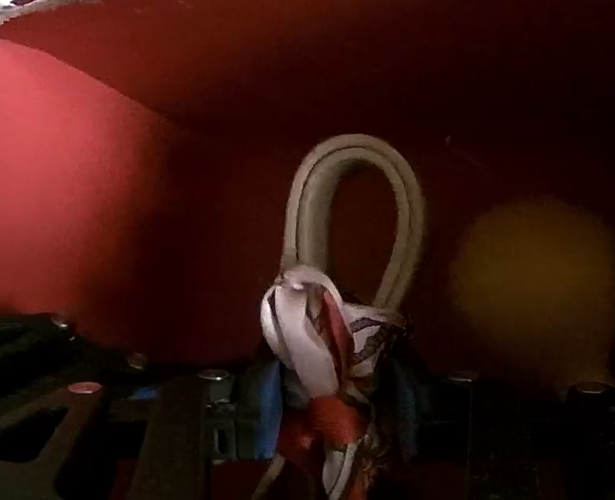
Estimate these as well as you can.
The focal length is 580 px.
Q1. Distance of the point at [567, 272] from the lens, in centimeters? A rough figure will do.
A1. 14 cm

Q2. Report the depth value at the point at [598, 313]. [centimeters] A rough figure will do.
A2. 14 cm

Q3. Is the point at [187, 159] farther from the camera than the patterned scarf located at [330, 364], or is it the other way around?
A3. The point at [187, 159]

